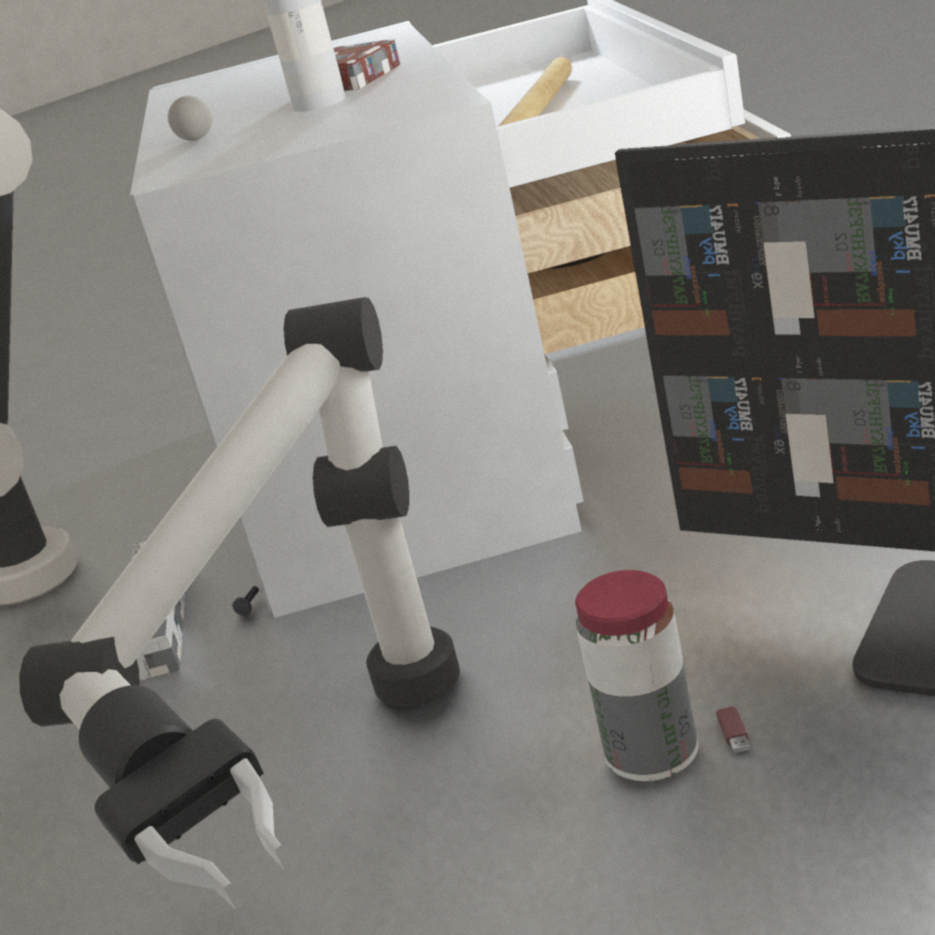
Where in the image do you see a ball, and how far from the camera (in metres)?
(190,118), 1.291 metres

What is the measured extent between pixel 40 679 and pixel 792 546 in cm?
66.1

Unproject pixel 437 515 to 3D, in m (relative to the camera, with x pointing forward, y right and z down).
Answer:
(1.339, -0.029, 0.046)

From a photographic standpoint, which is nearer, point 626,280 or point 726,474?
point 726,474

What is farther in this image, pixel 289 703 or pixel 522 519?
pixel 522 519

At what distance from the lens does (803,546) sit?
1263 mm

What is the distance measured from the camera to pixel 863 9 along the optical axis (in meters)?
3.128

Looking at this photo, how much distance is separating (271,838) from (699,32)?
285.0cm

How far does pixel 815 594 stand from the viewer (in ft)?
3.917

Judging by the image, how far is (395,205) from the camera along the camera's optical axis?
1.208 metres

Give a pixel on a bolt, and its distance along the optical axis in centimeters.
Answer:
[244, 603], 136.1 centimeters

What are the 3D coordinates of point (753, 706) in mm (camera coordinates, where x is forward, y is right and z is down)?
(1081, 219, 183)

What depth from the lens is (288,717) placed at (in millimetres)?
1203

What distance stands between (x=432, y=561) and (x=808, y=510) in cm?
39.4

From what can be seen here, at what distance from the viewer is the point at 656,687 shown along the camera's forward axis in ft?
3.243

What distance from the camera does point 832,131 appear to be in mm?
2366

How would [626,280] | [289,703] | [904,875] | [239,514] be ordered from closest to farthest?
[904,875] < [239,514] < [289,703] < [626,280]

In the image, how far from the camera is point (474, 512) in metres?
1.344

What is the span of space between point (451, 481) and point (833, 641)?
38.7cm
